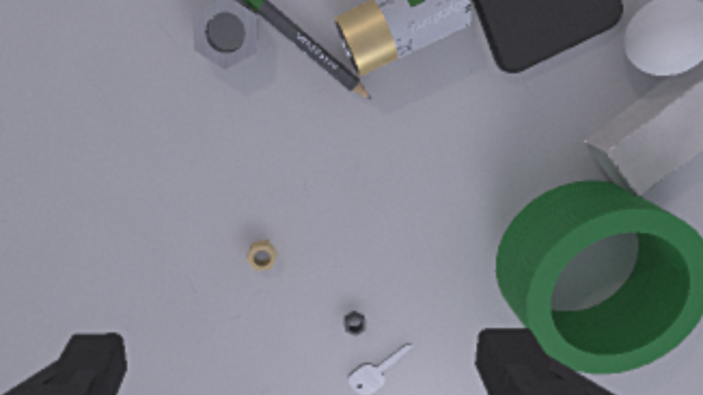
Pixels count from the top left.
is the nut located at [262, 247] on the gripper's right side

Nope.

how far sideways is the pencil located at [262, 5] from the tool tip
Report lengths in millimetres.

18 millimetres left.

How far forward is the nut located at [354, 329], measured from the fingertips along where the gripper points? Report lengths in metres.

Around 0.234 metres.

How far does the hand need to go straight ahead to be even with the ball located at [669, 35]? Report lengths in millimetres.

Around 214 millimetres.

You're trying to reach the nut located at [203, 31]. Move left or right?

Left.

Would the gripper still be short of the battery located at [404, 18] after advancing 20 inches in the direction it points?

Nope.

